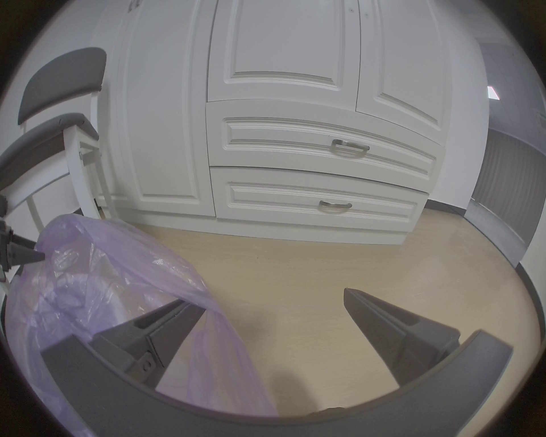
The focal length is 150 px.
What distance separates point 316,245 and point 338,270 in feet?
0.425

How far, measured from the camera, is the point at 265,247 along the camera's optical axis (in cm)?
51.0

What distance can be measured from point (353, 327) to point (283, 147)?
48.7 cm

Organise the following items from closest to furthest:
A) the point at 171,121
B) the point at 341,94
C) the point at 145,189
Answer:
the point at 341,94 < the point at 171,121 < the point at 145,189

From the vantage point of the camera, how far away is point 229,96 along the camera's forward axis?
304 millimetres

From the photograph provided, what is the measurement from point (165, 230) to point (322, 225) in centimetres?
63.5

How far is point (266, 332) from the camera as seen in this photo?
0.899ft

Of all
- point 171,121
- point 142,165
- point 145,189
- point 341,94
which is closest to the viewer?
point 341,94

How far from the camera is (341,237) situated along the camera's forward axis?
52.4cm

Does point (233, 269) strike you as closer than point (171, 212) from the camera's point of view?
Yes

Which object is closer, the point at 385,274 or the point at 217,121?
the point at 217,121

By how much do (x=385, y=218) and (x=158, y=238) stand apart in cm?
87.5

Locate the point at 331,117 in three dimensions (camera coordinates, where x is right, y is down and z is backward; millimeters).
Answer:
(149, -259, -313)

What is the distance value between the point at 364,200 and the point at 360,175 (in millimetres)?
93

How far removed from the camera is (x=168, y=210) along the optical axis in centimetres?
49.9

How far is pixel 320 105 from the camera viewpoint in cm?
30.1

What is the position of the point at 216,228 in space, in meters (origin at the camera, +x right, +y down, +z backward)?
(-0.214, 0.034, -0.537)

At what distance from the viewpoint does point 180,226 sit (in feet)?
1.800

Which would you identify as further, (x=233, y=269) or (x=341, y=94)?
(x=233, y=269)

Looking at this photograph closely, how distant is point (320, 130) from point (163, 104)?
0.467 meters

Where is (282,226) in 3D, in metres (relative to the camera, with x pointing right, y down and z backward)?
(0.033, 0.025, -0.513)

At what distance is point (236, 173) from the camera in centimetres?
41.6

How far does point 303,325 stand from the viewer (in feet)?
0.949
